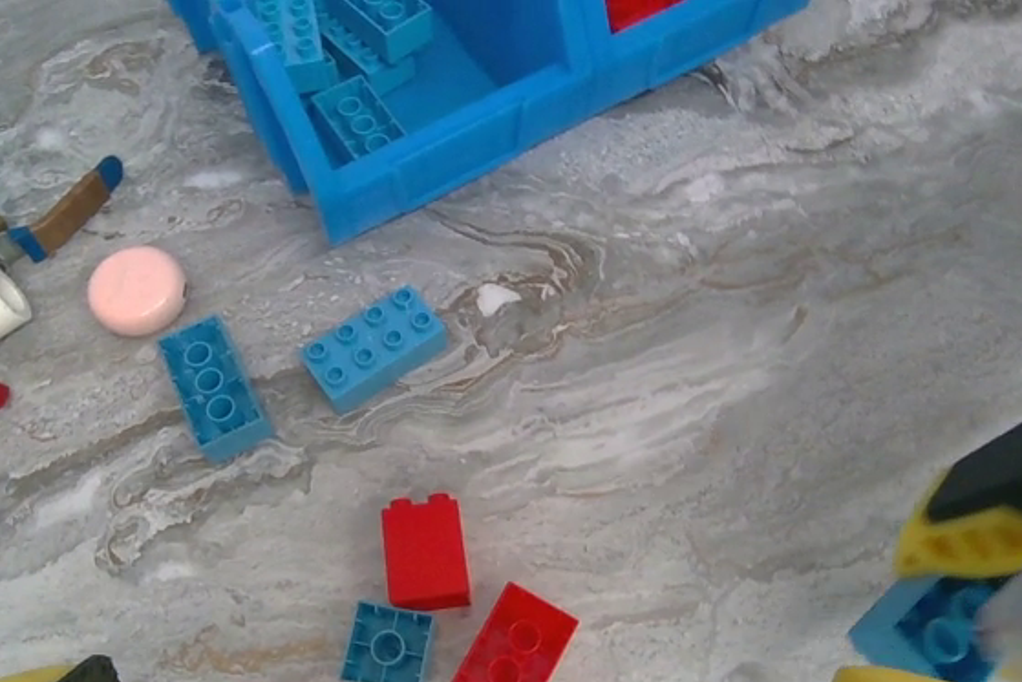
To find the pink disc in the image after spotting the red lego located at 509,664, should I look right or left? Left.
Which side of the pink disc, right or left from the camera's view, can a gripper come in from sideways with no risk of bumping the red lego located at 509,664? Left.
